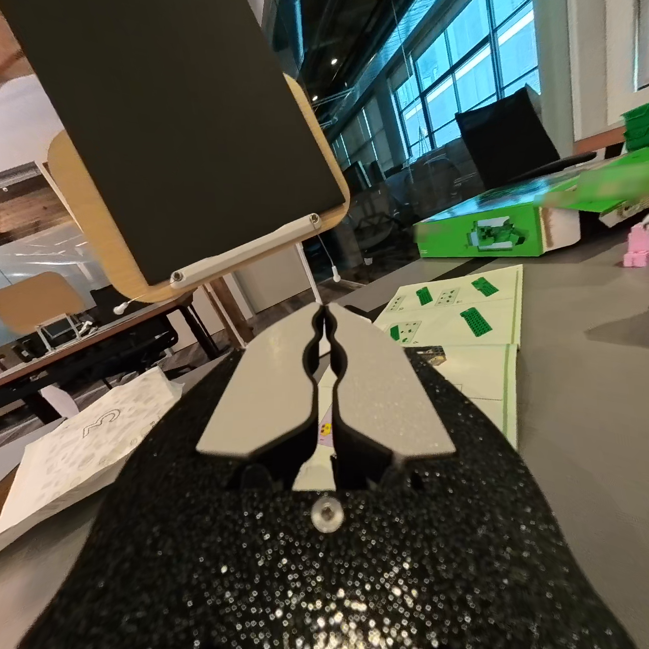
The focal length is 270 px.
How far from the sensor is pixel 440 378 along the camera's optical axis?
0.09m

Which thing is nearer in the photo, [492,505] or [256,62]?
[492,505]

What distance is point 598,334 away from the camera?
219 mm

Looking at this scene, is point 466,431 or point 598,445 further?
point 598,445

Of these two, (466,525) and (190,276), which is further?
(190,276)

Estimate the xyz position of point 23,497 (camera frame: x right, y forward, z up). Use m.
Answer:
(-0.295, 0.267, -0.170)

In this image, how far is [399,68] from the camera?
476.0 centimetres

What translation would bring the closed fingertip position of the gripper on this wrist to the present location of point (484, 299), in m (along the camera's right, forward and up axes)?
(0.196, 0.191, 0.022)

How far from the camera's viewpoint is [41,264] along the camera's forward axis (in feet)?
10.15

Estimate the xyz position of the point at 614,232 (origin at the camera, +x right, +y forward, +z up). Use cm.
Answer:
(39.1, 36.8, 12.4)

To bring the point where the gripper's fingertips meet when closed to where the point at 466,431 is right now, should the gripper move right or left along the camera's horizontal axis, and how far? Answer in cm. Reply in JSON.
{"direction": "right", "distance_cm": 3.6}

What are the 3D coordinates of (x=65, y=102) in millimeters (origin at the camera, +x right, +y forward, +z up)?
(-316, 332, 270)

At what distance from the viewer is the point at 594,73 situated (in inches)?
114.07

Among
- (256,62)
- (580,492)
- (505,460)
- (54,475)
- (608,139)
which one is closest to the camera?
(505,460)

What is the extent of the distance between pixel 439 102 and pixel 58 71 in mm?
6169

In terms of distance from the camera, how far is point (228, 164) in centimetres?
36.4

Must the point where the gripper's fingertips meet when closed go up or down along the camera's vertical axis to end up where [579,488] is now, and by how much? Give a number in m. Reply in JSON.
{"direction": "down", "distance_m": 0.090}

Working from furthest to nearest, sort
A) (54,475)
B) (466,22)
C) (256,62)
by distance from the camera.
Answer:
(466,22), (256,62), (54,475)

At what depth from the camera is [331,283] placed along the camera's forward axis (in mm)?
3781

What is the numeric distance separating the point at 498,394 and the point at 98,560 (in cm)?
21.6

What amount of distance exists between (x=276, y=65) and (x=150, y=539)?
0.53 meters

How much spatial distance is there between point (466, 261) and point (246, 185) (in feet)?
1.27

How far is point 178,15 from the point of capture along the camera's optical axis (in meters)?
0.36

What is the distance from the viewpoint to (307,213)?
1.253 ft

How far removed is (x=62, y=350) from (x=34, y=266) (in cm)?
271.3

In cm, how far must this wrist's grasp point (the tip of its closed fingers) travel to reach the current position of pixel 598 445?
16.7

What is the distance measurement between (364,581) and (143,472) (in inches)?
1.94
